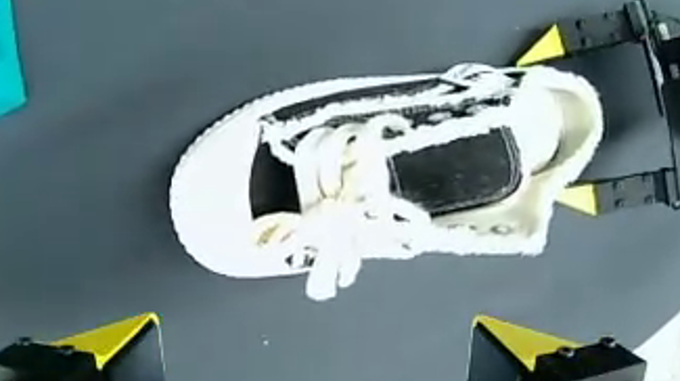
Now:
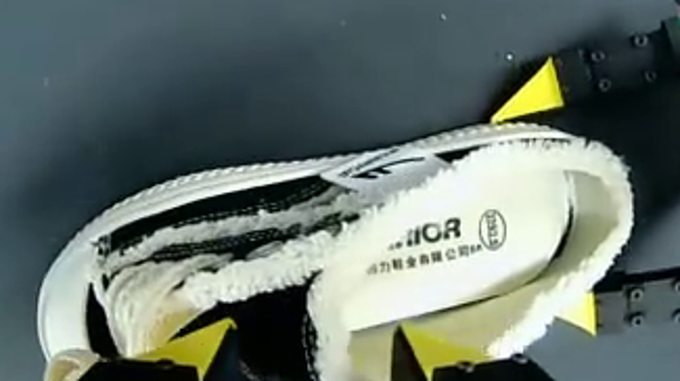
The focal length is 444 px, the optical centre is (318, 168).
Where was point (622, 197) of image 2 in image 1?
[595, 111]
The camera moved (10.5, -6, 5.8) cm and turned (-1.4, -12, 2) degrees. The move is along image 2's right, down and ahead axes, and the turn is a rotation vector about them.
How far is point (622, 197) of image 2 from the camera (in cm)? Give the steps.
In image 1: (595, 111)
Lens distortion: too large to triangulate
Depth ~ 14.2 cm
